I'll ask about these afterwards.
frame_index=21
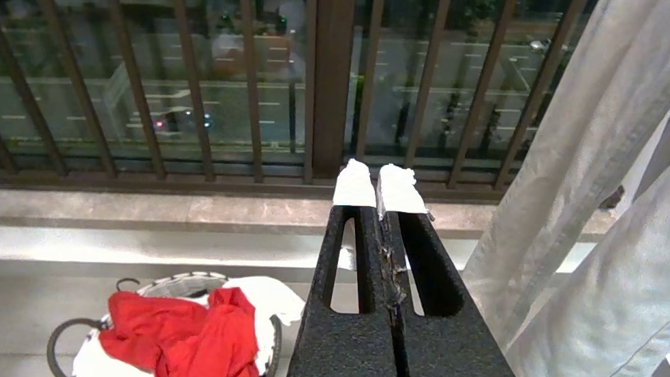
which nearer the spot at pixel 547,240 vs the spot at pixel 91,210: the spot at pixel 547,240
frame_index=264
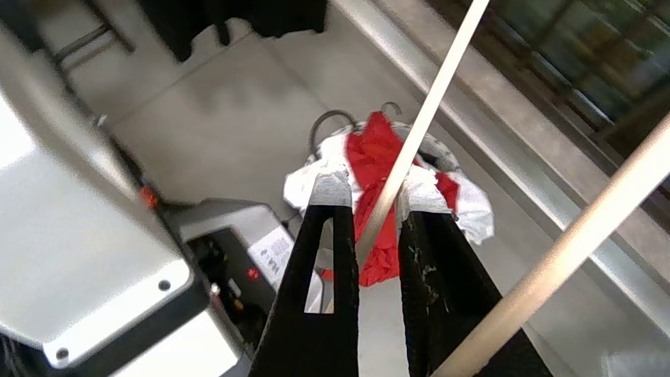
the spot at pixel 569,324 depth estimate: 1221mm
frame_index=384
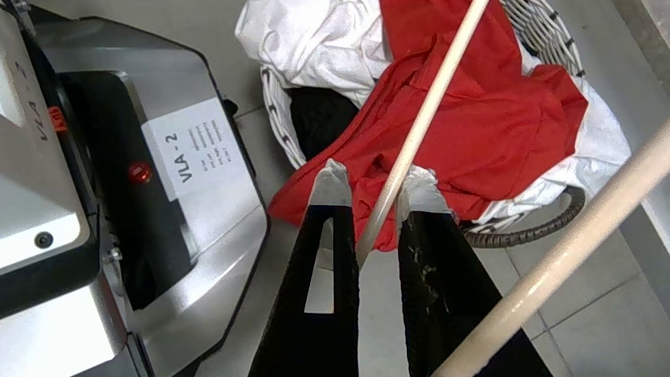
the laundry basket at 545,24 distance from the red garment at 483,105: 207mm
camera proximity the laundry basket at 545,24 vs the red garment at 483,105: the red garment
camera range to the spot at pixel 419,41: 463mm
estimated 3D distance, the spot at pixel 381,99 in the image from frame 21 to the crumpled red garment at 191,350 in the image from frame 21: 654mm
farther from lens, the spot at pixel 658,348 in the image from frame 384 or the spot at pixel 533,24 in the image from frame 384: the spot at pixel 658,348 in the image from frame 384
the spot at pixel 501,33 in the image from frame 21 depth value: 901mm
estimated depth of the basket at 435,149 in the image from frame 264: 1029mm
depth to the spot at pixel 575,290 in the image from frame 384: 822mm
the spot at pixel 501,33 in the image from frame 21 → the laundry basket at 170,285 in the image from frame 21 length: 855mm
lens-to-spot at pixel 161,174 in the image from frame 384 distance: 532mm
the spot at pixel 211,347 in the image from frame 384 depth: 511mm
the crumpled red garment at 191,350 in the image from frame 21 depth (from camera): 754mm
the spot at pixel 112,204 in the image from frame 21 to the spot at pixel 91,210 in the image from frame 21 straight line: 52mm
